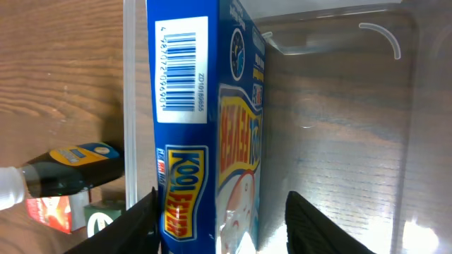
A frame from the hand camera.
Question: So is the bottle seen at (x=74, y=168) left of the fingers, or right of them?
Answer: Left.

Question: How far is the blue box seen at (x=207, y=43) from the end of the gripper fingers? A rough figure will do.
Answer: 7 centimetres.

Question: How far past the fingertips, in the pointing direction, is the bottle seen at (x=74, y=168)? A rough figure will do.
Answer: 9 centimetres.

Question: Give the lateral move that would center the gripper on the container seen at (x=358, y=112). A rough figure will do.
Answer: 9 centimetres right.

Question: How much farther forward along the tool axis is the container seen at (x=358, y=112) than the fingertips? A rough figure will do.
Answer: 7 centimetres.

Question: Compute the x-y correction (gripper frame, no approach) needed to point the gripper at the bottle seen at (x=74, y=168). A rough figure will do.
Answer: 13 centimetres left, 4 centimetres down.

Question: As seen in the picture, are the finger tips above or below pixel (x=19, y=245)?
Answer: Above.

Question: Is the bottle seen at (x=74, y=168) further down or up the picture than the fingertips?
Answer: Up.

